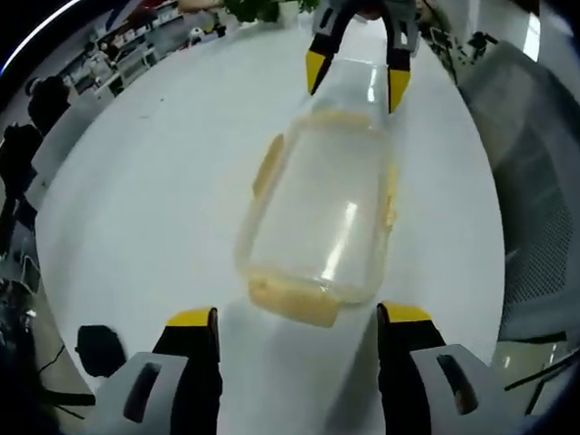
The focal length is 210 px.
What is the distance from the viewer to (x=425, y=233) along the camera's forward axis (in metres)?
0.145

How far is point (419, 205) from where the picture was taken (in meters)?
0.157

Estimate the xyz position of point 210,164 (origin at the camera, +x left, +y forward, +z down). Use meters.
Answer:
(0.089, 0.214, -0.058)

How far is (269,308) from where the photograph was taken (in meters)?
0.138

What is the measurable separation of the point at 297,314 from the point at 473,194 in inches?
8.11

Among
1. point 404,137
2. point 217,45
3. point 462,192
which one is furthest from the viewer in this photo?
point 217,45

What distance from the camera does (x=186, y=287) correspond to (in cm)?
15.3

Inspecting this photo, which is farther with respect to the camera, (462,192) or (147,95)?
(147,95)

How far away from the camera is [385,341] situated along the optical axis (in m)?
0.080

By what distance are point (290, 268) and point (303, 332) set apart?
0.157ft

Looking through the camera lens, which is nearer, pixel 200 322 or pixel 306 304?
pixel 200 322

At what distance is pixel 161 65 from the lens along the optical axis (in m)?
0.601

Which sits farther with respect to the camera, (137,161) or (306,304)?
(137,161)

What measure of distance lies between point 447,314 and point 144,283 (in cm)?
26.5

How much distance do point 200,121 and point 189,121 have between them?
25mm

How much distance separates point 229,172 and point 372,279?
0.164 metres

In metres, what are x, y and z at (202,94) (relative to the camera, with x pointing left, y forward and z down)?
(0.163, 0.309, -0.223)

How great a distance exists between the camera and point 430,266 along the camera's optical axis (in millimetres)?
132

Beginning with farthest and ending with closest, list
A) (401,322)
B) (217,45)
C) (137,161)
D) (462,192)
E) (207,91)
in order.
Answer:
(217,45)
(207,91)
(137,161)
(462,192)
(401,322)

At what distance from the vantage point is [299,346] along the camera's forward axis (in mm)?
124

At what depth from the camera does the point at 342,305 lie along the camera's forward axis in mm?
132

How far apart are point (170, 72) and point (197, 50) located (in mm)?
208

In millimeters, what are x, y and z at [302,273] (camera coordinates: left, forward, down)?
(-9, 147, 41)
